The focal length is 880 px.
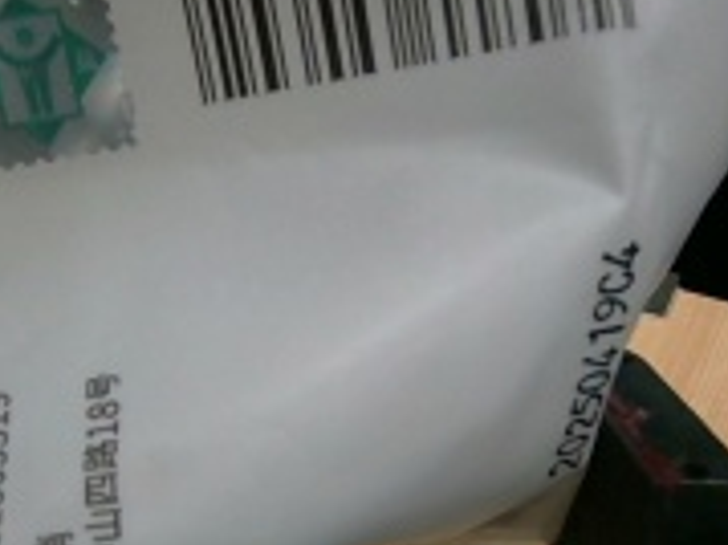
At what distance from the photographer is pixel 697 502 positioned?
0.226 ft

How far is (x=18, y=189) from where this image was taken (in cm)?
6.7

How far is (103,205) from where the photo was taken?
6.8cm

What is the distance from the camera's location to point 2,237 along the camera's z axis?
0.221 ft

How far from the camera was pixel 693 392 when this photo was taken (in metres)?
0.338

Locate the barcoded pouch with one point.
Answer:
[185, 176]
